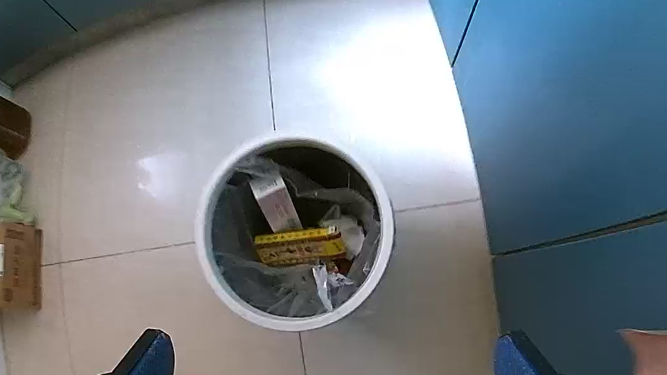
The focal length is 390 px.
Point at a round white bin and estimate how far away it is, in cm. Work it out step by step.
Pixel: (271, 142)
Edges: (197, 215), (391, 251)
Size in the image = sqrt((391 - 197)^2 + (251 - 215)^2) = 197 px
Real size: about 24.5 cm
Depth = focal length * real size / size in the image = 390 * 24.5 / 197 = 48.5 cm
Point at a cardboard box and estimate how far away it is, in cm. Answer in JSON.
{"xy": [13, 247], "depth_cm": 68.2}
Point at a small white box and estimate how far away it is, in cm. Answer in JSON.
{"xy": [271, 194], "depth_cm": 52.4}
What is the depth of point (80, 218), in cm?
77.9
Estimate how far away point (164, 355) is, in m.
0.102
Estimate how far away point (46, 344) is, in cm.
74.6
